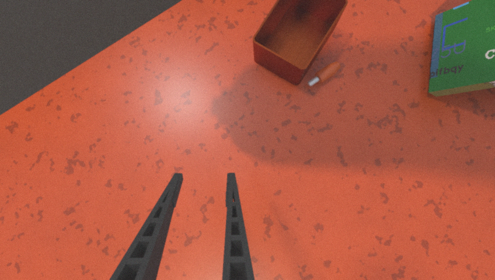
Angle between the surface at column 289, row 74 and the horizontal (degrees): 90 degrees
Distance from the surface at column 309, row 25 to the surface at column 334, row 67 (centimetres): 5.5 cm
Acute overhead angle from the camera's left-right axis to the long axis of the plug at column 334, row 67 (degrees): 34 degrees
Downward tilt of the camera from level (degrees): 82 degrees
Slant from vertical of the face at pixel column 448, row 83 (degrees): 31 degrees
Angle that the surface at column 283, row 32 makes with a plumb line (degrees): 90 degrees
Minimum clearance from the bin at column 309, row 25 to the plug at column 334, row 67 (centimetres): 0.6 cm
